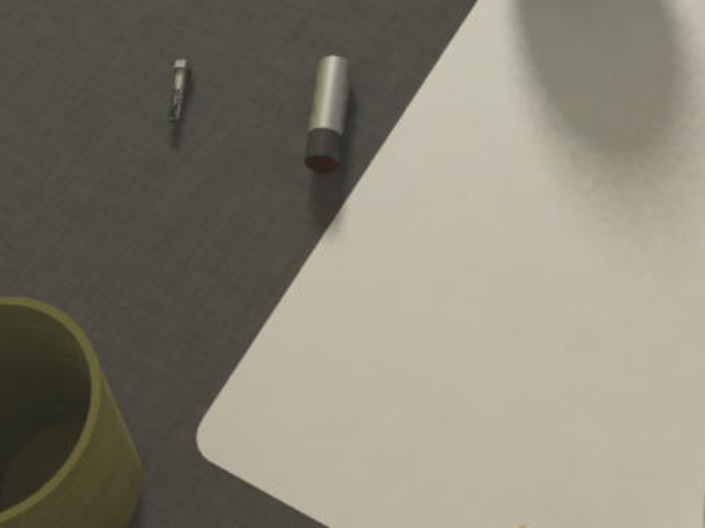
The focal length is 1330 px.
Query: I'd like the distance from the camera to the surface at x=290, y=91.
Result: I'd say 0.569 metres.
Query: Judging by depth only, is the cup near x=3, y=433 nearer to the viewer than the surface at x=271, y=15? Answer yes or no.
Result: yes
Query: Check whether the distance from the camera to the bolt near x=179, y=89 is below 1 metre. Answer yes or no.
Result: yes
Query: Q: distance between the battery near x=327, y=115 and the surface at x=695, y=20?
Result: Around 0.158 metres.
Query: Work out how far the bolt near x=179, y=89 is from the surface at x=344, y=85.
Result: Best guess: 0.075 metres.
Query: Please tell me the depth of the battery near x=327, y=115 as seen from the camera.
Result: Looks like 0.542 metres.
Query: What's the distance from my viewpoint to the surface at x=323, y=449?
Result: Looks like 0.489 metres.
